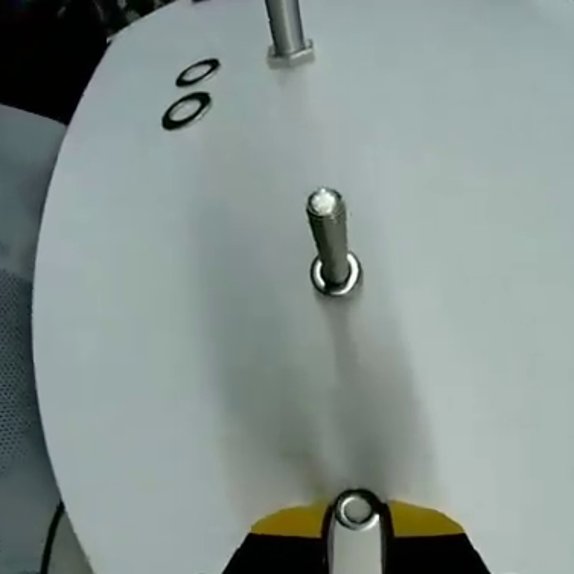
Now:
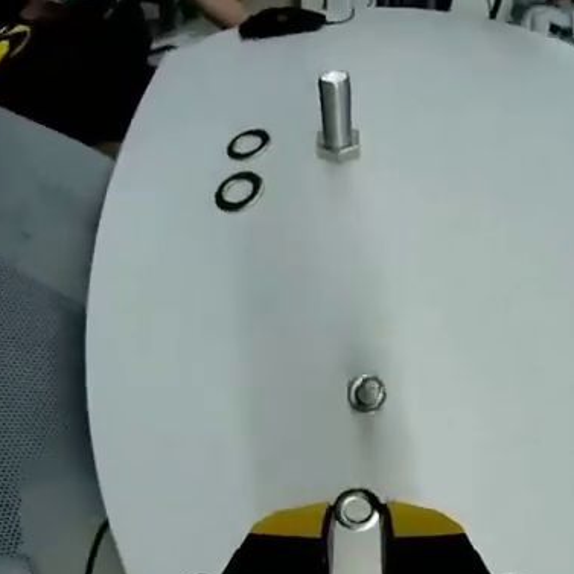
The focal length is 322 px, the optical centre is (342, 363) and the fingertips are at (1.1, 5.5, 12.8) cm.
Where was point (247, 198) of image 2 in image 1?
[194, 113]
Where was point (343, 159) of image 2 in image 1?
[295, 63]
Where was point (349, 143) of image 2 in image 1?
[301, 48]
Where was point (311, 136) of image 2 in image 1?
[262, 52]
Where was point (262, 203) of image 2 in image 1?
[211, 117]
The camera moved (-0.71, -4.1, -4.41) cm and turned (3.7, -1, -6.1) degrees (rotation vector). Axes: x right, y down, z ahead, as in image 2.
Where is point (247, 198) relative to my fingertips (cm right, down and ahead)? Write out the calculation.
Match in image 1: (194, 113)
Lens distortion: too large to triangulate
Depth by eye ≈ 19.6 cm
Right of the camera ≈ -6.6 cm
Down from the camera ≈ -11.5 cm
From the fingertips = (right, down, depth) − fingertips = (-6.6, -11.5, 19.6) − (1.1, 5.5, 12.8) = (-7.7, -17.0, 6.8) cm
Would the fingertips close on that exact spot? no
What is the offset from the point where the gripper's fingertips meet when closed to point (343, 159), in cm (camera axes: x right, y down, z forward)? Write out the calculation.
Match in image 1: (295, 63)
Lens distortion: too large to triangulate
Depth by eye ≈ 19.0 cm
Right of the camera ≈ 0.1 cm
Down from the camera ≈ -14.1 cm
From the fingertips = (right, down, depth) − fingertips = (0.1, -14.1, 19.0) − (1.1, 5.5, 12.8) = (-1.0, -19.6, 6.2) cm
Would the fingertips close on that exact spot? no
